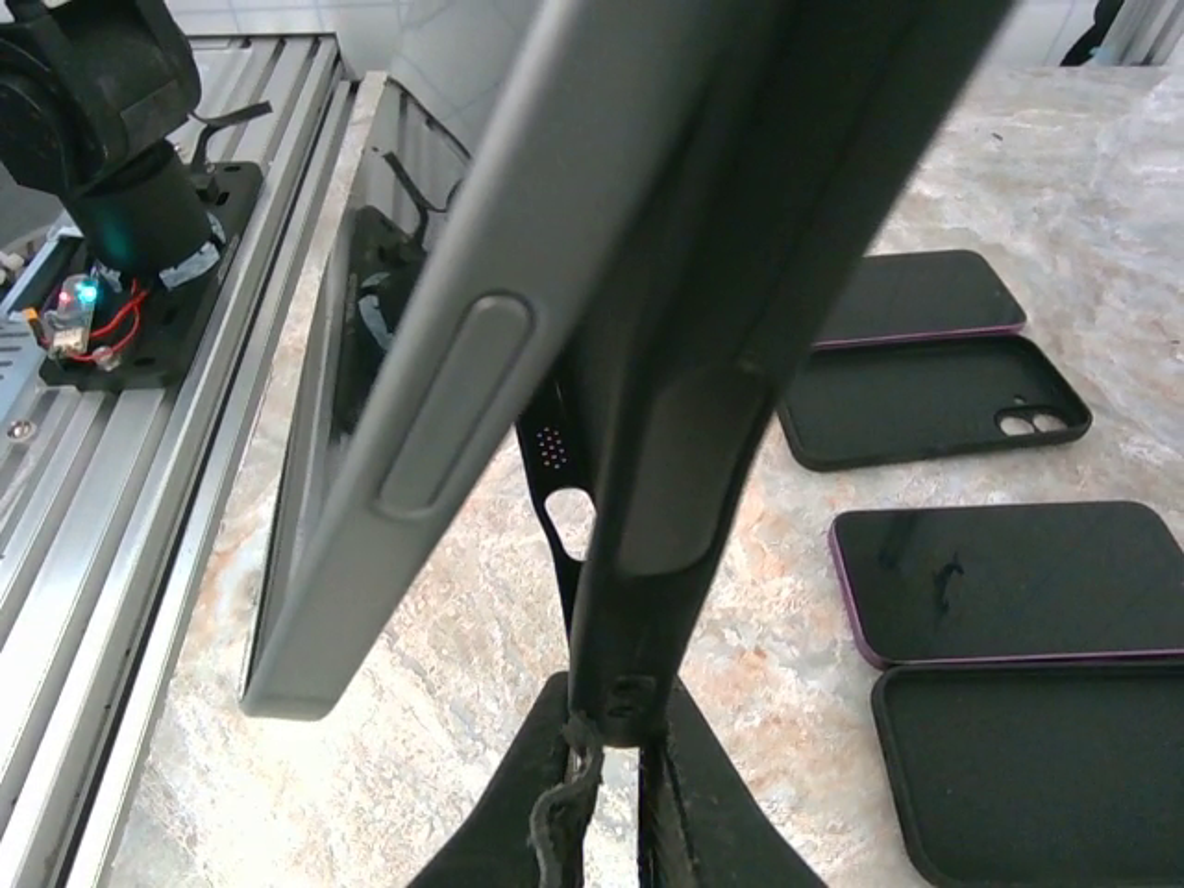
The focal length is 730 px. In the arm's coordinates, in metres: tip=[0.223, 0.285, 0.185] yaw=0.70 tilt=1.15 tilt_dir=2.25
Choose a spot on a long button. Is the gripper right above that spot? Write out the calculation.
Long button: pixel (454, 398)
Spot straight below the gripper: (614, 709)
Gap right in the image: about -0.015 m
Gap up in the image: about 0.007 m
Image right, in the arm's axes = (cos(yaw), sin(yaw)) = (cos(0.70), sin(0.70)) = (0.765, 0.644)
Image up, in the arm's axes = (-sin(yaw), cos(yaw)) = (-0.644, 0.765)
Move = gap right * image right + gap up * image up = -0.015 * (0.765, 0.644) + 0.007 * (-0.644, 0.765) = (-0.016, -0.004) m
New position = tip + move = (0.223, 0.285) + (-0.016, -0.004) = (0.207, 0.281) m
Distance to move = sqrt((-0.016)^2 + (-0.004)^2) = 0.016 m
Lined up (within 0.02 m)? 0.016 < 0.02, so yes
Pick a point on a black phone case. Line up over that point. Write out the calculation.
Black phone case: pixel (898, 404)
Spot straight below the gripper: (614, 709)
Gap right in the image: about 0.149 m
Gap up in the image: about 0.212 m
Image right, in the arm's axes = (cos(yaw), sin(yaw)) = (cos(0.70), sin(0.70)) = (0.765, 0.644)
Image up, in the arm's axes = (-sin(yaw), cos(yaw)) = (-0.644, 0.765)
Move = gap right * image right + gap up * image up = 0.149 * (0.765, 0.644) + 0.212 * (-0.644, 0.765) = (-0.023, 0.258) m
New position = tip + move = (0.223, 0.285) + (-0.023, 0.258) = (0.200, 0.543) m
Distance to move = sqrt((-0.023)^2 + 0.258^2) = 0.259 m
Lined up before moving (within 0.02 m)? 0.259 >= 0.02, so no
